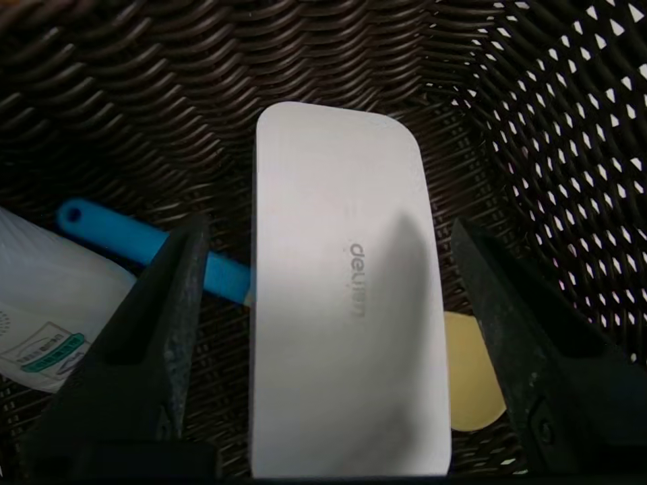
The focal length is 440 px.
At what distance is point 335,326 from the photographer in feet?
0.422

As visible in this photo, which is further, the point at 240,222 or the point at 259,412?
the point at 240,222

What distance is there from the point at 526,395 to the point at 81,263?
4.79 inches

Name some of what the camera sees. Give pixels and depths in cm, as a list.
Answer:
- white box (346, 297): 13.1 cm
- spoon (138, 242): 16.3 cm

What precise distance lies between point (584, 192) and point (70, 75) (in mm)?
168

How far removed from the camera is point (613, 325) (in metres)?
0.163

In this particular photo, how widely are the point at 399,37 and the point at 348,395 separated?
0.119 metres

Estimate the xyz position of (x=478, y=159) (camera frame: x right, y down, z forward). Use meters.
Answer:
(0.067, -0.036, 0.193)

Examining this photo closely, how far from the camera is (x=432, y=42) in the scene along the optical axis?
0.527ft

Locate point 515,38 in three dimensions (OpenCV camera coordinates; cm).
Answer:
(6.7, -7.1, 15.4)

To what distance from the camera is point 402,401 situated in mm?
127

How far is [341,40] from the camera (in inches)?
5.55

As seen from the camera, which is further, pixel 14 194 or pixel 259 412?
pixel 14 194

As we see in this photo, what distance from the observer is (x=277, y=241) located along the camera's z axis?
133mm

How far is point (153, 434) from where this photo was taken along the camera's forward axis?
6.1 cm

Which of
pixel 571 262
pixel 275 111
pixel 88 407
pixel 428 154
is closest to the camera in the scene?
pixel 88 407

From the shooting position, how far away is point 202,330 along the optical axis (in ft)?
0.586

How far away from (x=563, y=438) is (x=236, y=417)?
0.133m
